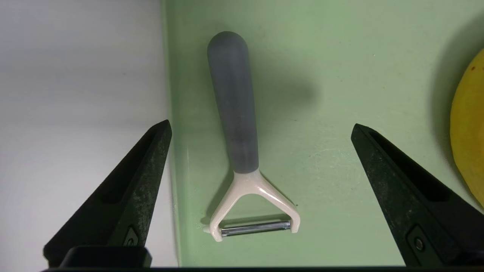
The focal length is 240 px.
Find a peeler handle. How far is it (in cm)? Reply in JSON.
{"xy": [227, 51], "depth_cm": 13.5}
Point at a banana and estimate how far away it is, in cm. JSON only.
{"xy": [467, 103], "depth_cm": 14.1}
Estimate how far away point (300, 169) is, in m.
0.17
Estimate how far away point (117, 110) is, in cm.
16.8
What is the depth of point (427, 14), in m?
0.15
